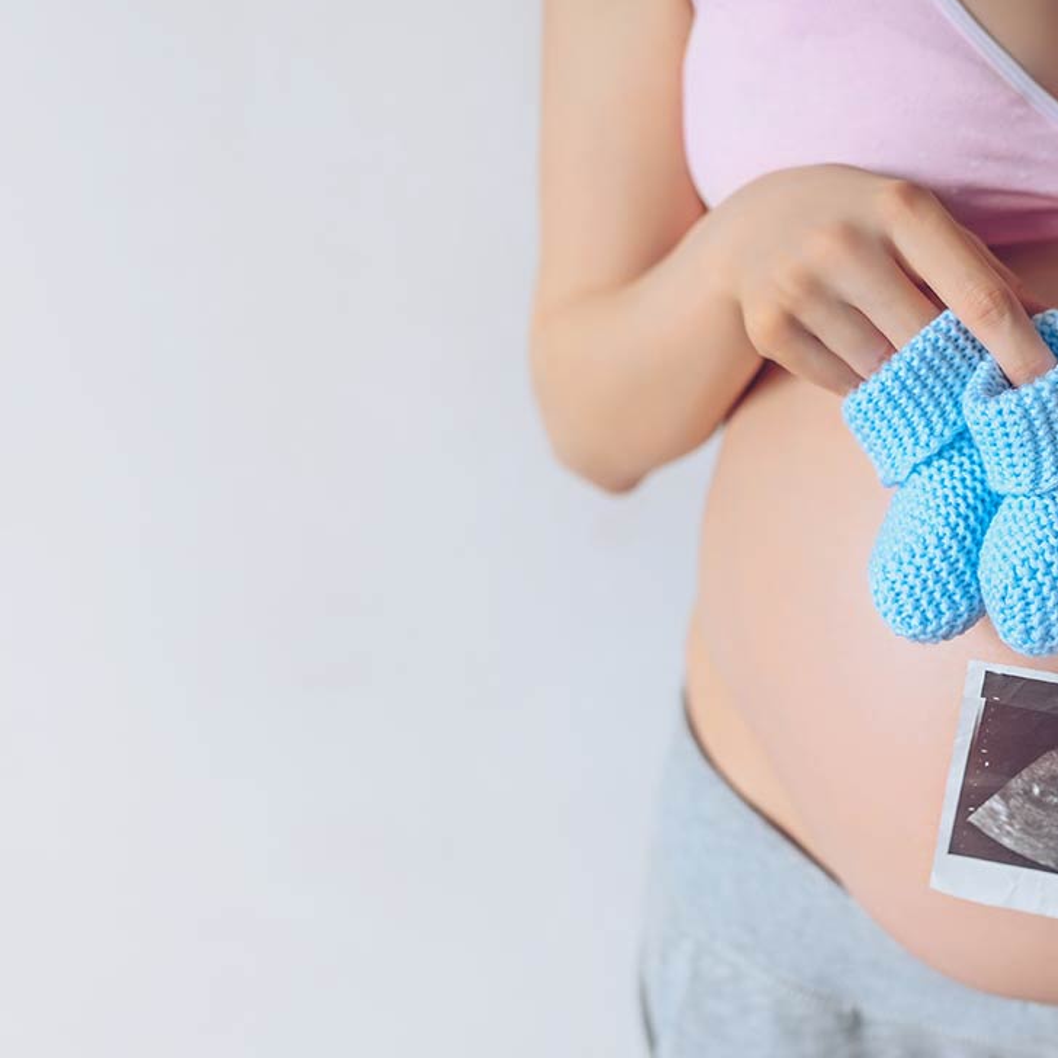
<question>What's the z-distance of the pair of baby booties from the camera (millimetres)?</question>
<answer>603 millimeters.</answer>
